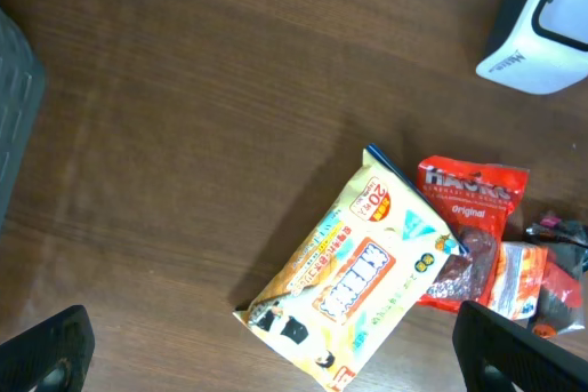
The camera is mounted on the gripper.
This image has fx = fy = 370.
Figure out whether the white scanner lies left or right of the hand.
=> right
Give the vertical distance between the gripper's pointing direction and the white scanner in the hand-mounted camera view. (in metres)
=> 0.066 metres up
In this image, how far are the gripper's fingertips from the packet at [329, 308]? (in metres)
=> around 0.266 metres
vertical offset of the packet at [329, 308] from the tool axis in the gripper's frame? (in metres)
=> 0.175 metres down
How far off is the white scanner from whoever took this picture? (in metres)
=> around 0.325 metres
